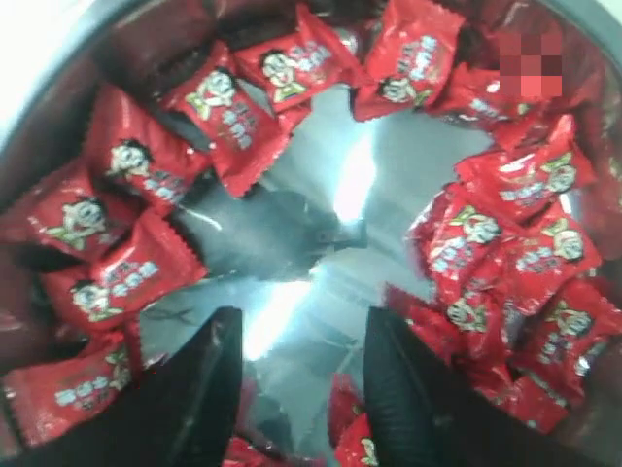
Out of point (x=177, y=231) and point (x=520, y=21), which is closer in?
point (x=520, y=21)

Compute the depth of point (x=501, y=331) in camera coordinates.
~16.6 cm

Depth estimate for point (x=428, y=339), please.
~16.6 cm

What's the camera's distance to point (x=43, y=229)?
~13.3 cm

